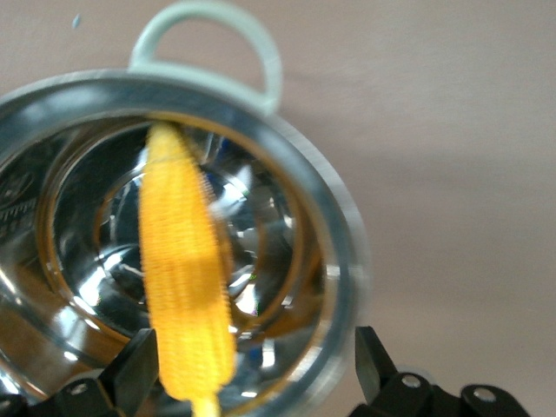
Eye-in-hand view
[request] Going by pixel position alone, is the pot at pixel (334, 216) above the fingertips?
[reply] Yes.
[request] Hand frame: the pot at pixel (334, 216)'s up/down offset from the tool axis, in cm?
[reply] 5.4cm up.
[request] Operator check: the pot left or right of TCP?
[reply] Right.
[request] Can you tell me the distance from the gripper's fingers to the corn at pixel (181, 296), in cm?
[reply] 8.2cm.
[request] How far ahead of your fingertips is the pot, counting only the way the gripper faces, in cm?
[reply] 2.2cm.
